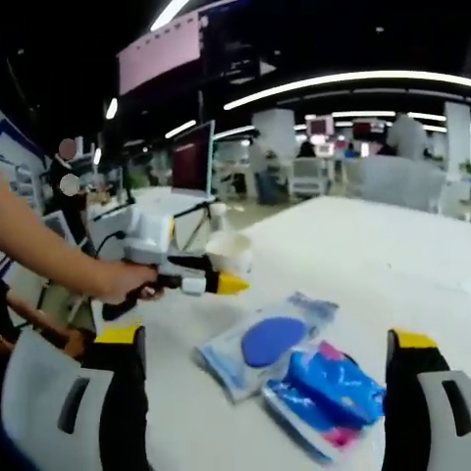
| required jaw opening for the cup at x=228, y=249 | 73 mm |
